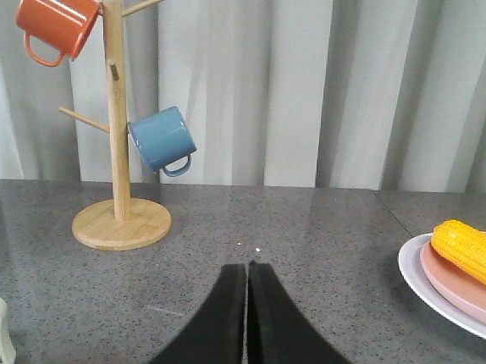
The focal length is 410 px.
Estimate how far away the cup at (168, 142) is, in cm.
51.2
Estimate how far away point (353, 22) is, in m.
0.656
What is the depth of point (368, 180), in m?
0.778
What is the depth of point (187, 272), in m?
0.500
